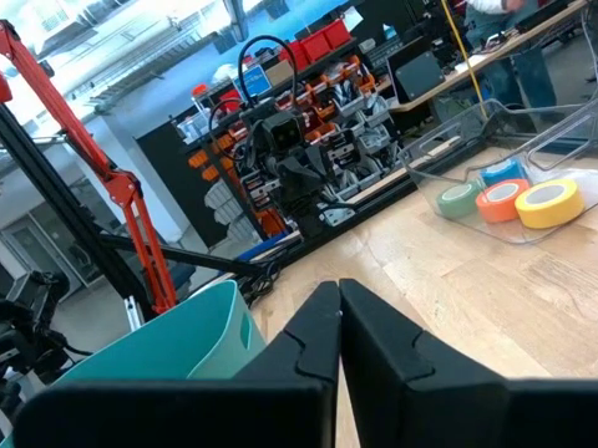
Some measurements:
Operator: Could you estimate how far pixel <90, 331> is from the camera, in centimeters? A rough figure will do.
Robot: 390
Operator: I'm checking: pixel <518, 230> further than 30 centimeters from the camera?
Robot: yep
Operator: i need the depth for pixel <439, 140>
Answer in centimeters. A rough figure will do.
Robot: 65
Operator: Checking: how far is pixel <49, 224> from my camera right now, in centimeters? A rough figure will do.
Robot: 475
